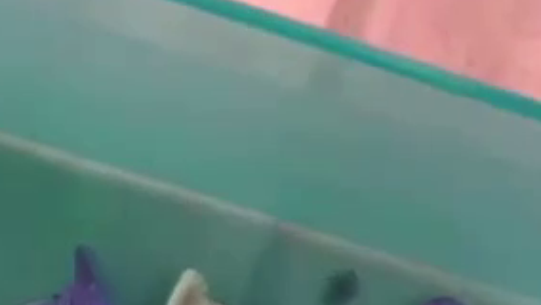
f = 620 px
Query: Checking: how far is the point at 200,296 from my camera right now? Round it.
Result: 0.11 meters
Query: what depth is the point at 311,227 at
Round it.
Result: 0.12 meters
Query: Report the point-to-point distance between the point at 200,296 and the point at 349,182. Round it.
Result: 0.04 meters
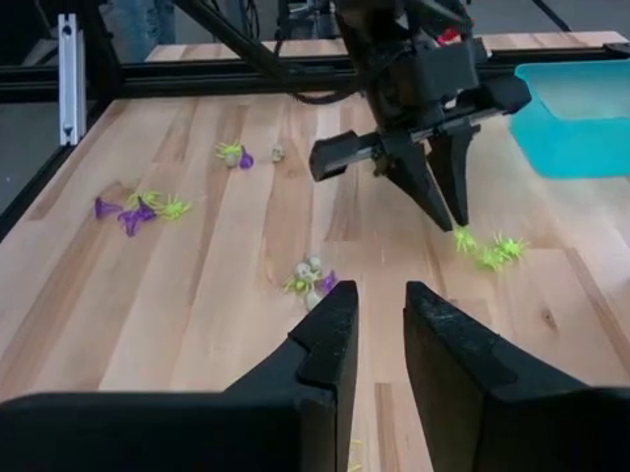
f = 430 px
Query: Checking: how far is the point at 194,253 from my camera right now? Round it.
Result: 0.36 meters
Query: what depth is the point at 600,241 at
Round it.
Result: 0.34 meters
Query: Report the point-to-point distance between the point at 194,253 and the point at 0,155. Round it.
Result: 2.36 meters
